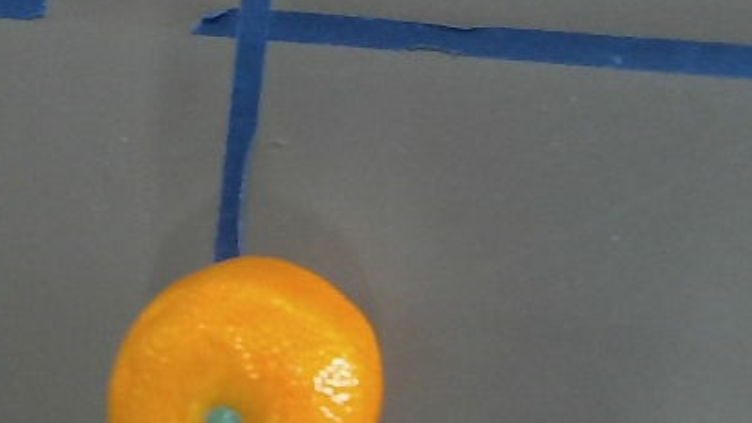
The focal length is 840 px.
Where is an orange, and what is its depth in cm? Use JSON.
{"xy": [246, 381], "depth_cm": 22.4}
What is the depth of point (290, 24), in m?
0.273
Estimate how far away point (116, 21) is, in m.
0.282
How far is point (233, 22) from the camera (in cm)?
27.6
